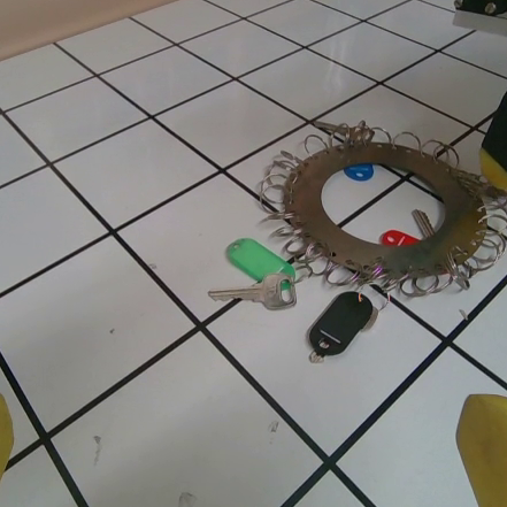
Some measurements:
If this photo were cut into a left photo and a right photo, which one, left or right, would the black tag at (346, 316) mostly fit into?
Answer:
right
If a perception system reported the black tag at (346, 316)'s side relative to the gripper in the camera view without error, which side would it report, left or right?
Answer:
right
